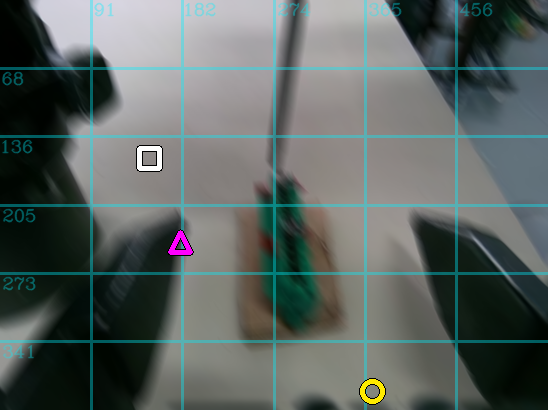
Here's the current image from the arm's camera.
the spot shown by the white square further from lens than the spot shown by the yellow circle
yes
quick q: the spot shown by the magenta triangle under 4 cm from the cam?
no
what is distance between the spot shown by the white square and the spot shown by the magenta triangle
roughly 6.8 cm
